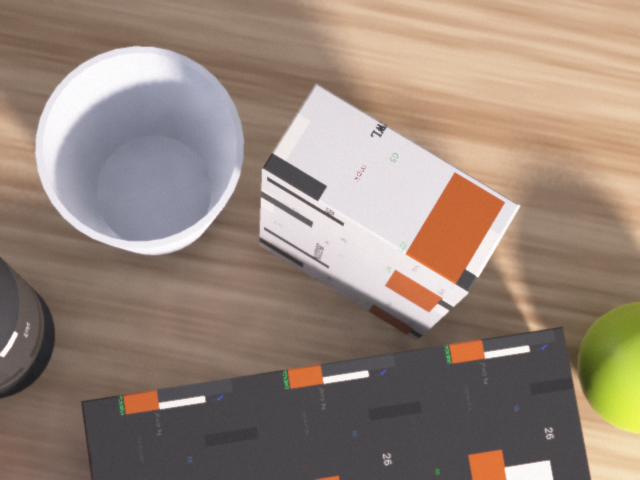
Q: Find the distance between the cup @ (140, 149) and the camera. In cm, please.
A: 73.4cm
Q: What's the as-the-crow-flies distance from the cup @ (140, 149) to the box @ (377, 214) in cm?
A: 21.0cm
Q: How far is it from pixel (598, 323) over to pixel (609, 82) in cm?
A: 13.2cm
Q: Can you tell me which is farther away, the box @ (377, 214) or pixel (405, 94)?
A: pixel (405, 94)
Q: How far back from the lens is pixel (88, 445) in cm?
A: 64.9cm
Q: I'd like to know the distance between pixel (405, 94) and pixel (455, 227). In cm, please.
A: 20.3cm
